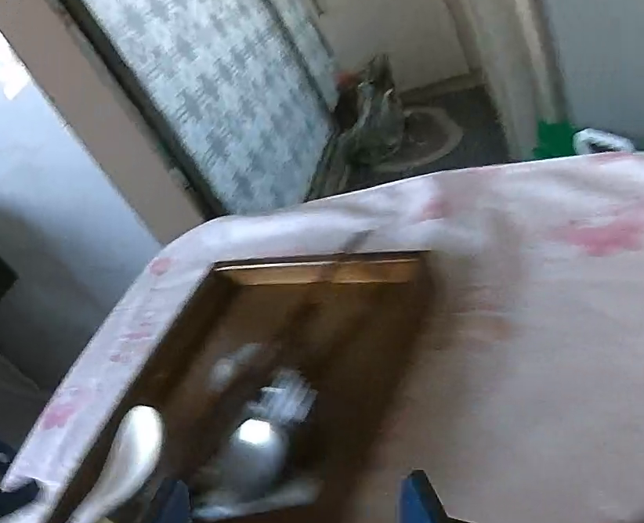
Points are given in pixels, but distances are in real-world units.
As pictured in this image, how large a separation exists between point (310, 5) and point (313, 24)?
0.090 m

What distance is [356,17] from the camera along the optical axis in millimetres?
1836

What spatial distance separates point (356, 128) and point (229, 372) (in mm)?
1514

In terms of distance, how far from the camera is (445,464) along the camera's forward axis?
0.644ft

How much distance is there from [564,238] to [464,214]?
0.244 ft

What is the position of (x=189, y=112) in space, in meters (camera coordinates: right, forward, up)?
(-0.275, 0.980, 0.331)

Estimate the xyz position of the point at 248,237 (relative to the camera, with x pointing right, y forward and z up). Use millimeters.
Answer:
(-65, 427, 22)

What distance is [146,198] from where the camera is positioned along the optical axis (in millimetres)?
749

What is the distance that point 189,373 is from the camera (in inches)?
12.29

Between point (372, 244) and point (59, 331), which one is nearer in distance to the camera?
point (372, 244)

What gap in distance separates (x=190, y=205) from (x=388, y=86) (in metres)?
1.164

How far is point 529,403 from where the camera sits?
0.202 metres

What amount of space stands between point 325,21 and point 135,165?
1457mm

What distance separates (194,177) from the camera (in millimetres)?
950

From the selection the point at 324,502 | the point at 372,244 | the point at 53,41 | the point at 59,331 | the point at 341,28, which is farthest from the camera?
the point at 341,28

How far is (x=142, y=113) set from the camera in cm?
84.0

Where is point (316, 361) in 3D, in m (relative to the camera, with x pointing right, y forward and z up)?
(-0.003, 0.271, -0.057)

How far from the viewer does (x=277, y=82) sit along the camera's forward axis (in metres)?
1.427

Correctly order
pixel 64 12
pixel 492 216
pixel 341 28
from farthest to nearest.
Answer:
pixel 341 28
pixel 64 12
pixel 492 216

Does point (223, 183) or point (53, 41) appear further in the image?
point (223, 183)

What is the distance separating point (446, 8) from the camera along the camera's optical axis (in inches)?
68.41

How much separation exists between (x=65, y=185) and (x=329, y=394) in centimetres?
64.8

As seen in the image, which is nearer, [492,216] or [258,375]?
[258,375]
